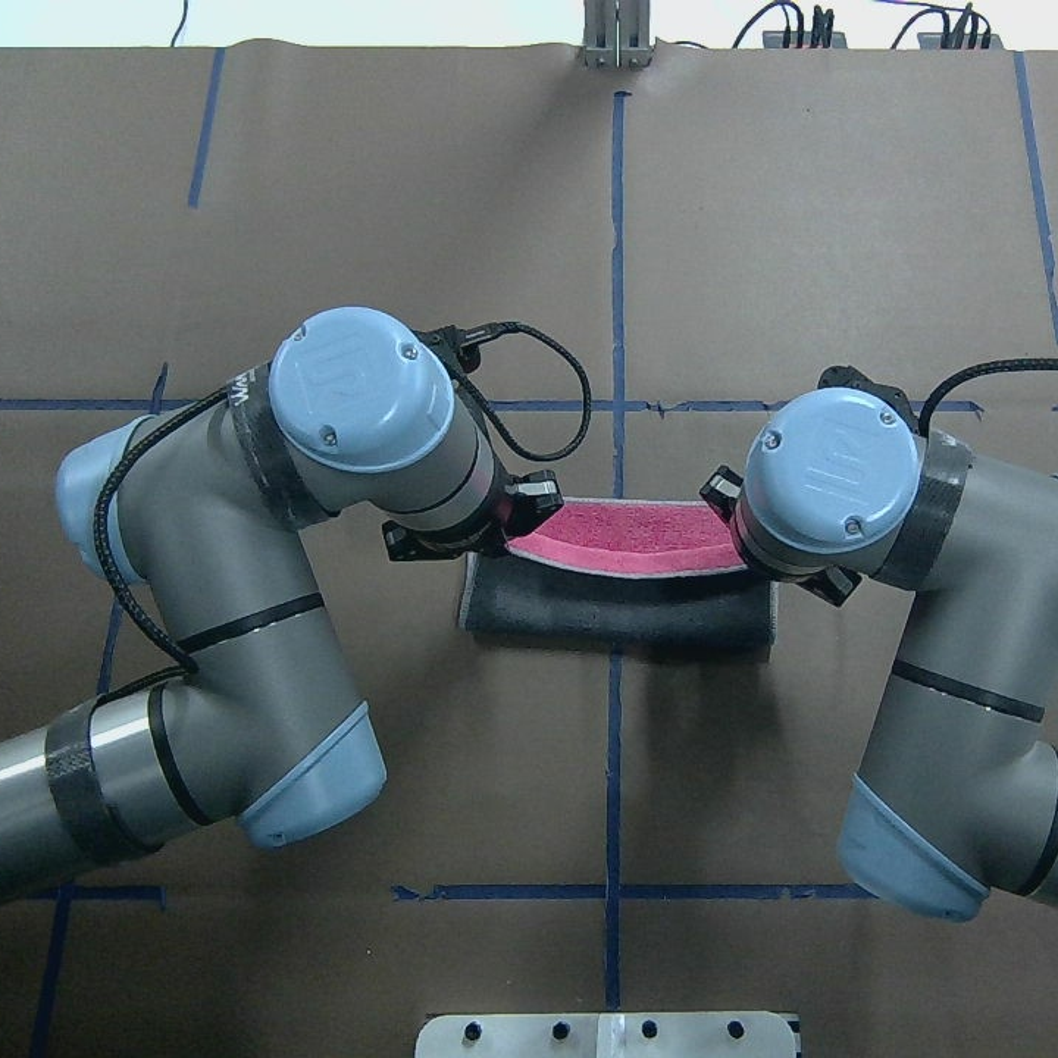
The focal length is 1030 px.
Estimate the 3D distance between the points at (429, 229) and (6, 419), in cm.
40.4
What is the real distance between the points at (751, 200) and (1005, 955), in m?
0.681
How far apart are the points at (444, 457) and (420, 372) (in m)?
0.063
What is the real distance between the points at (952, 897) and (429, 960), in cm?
41.8
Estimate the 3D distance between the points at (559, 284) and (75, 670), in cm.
51.7
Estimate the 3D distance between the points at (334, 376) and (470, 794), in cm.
41.4
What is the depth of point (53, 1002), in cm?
72.7
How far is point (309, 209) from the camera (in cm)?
97.2
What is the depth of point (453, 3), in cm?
120.4
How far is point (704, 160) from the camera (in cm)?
99.1
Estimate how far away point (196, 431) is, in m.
0.490
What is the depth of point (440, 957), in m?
0.739
